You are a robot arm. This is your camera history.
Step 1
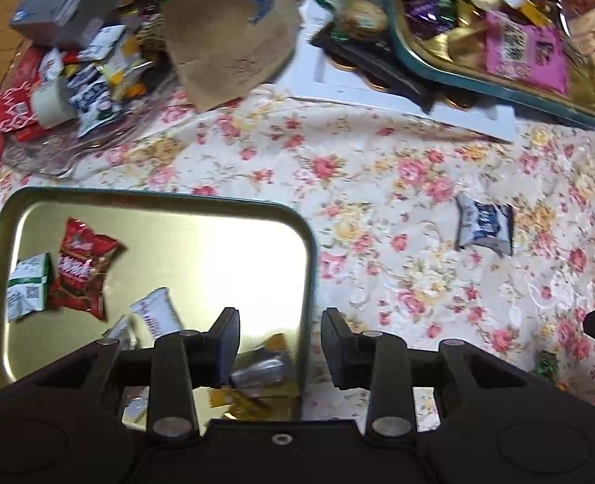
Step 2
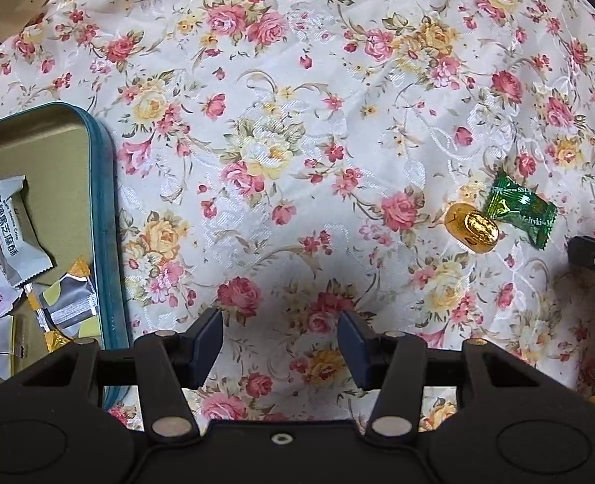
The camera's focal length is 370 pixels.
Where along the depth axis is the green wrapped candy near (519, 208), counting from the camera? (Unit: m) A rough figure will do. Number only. 0.21
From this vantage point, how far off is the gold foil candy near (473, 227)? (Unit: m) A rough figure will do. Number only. 0.22
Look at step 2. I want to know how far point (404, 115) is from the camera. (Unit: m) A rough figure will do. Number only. 0.22
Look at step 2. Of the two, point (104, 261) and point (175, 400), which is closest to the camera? point (175, 400)
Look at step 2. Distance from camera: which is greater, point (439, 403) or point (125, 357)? point (439, 403)
